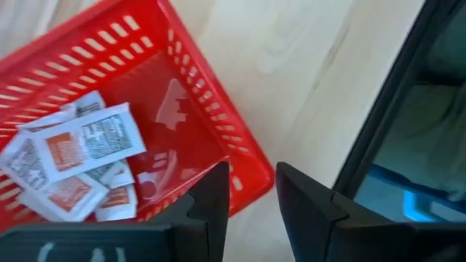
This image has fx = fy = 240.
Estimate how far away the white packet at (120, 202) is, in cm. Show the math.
Real span: about 2.5 cm
Edges: (99, 205), (137, 200)
Apparent span = sqrt((137 - 99)^2 + (205 - 200)^2) = 38 px
Distance = focal length * real span / apparent span = 240 * 2.5 / 38 = 15.8 cm
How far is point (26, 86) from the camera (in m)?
0.116
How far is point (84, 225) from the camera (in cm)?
3.4
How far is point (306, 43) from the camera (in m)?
0.170
